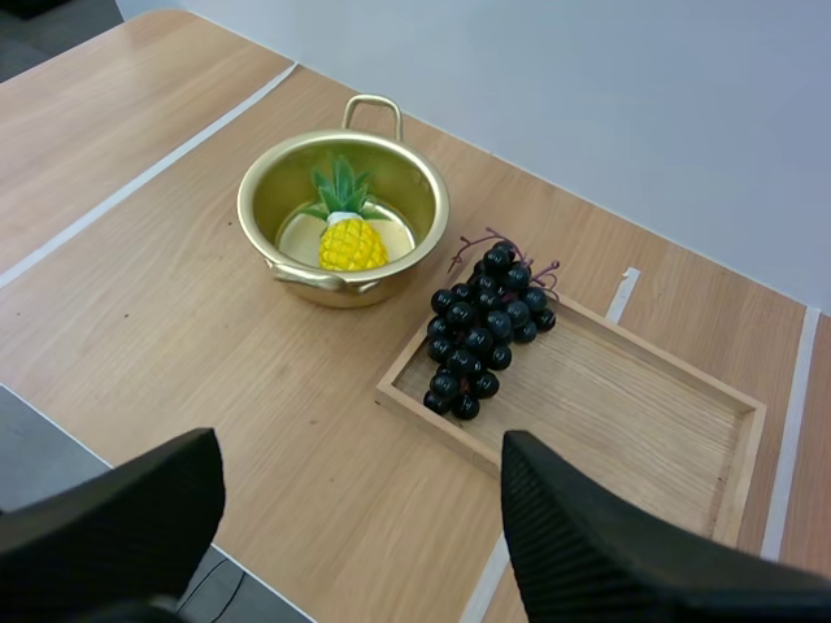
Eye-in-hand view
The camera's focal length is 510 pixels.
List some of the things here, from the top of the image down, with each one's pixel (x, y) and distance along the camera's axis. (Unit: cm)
- gold metal pot: [270, 191], 42.3 cm
- yellow toy pineapple: [348, 243], 39.5 cm
- black grape bunch: [473, 330], 36.1 cm
- wooden tray: [675, 441], 38.3 cm

